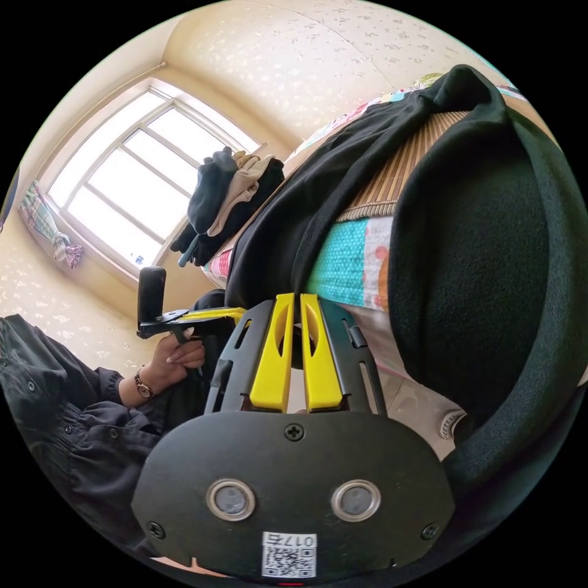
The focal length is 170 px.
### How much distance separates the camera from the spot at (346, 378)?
I'd say 6.6 cm.

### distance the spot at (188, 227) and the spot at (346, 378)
The distance is about 84.0 cm.

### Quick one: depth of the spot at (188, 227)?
The spot at (188, 227) sits about 64.2 cm away.

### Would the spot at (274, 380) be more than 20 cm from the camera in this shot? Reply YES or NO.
NO

